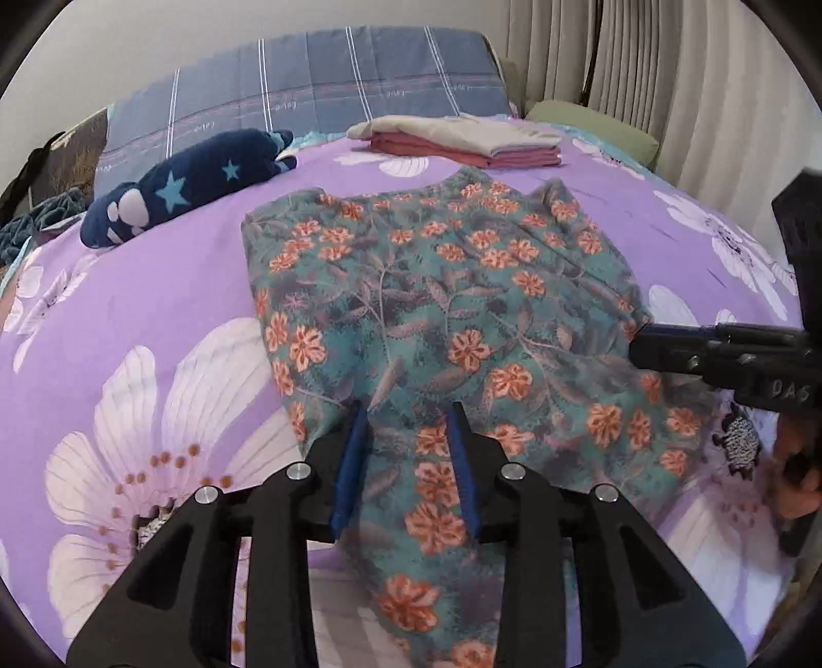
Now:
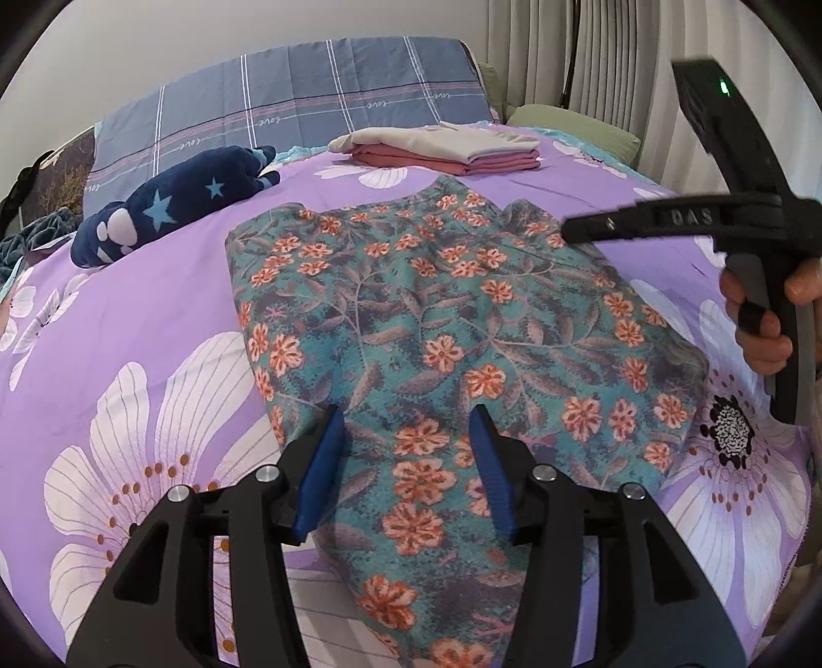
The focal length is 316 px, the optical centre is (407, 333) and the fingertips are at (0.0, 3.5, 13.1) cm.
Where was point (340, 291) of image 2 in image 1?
[363, 279]
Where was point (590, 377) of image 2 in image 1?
[610, 390]
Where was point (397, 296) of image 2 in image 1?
[423, 285]
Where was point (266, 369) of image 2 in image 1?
[286, 362]
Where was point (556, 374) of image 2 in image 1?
[581, 383]
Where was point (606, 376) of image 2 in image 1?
[627, 386]
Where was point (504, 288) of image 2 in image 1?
[537, 280]
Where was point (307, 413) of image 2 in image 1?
[332, 411]
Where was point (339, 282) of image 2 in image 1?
[362, 269]
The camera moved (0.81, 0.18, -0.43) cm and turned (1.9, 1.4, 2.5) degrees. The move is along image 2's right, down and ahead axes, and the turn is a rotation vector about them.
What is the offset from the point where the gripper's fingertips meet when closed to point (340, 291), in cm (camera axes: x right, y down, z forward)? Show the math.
Same point in image 1: (363, 279)
Lens distortion: too large to triangulate
Depth by eye ≈ 16.3 cm
Right of the camera = (x - centre x) * depth / focal length = (340 - 407) * 16.3 / 316 = -3.5 cm
Down from the camera = (y - centre y) * depth / focal length = (291 - 333) * 16.3 / 316 = -2.2 cm
Offset = (right, down, depth) - fingertips = (-3.5, -2.2, 16.3) - (0.0, 3.5, 13.1) = (-3.5, -5.7, 3.2) cm
Would closing now pinch that exact spot? no
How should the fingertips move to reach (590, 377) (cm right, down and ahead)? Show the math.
Same point in image 1: (610, 390)
Lens distortion: too large to triangulate
Depth by eye ≈ 12.1 cm
Right of the camera ≈ 8.0 cm
Down from the camera ≈ 1.9 cm
Offset = (right, down, depth) - fingertips = (8.0, 1.9, 12.1) - (0.0, 3.5, 13.1) = (8.0, -1.6, -1.0) cm
Would closing now pinch that exact spot? no
